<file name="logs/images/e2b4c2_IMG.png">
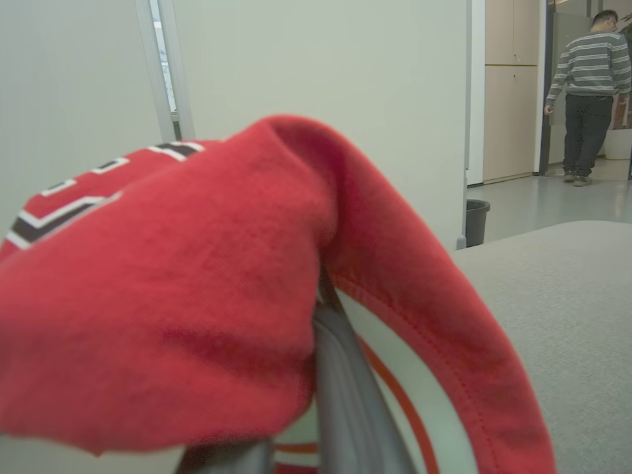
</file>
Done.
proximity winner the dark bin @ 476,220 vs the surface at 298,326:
The surface at 298,326
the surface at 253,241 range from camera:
2.7 in
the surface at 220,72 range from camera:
32.4 in
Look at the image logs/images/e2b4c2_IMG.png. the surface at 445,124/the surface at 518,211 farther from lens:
The surface at 518,211
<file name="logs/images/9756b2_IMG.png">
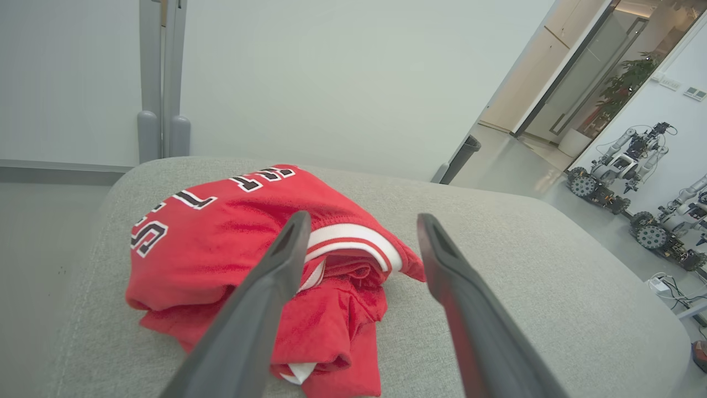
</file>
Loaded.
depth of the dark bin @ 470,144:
47.0 in
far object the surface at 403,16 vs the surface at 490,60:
The surface at 490,60
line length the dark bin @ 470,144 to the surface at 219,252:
48.6 in
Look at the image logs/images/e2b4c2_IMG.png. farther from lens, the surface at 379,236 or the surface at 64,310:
The surface at 379,236
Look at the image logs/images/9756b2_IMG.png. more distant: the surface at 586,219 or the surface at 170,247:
The surface at 586,219
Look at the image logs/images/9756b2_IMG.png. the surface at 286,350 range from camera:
6.9 in
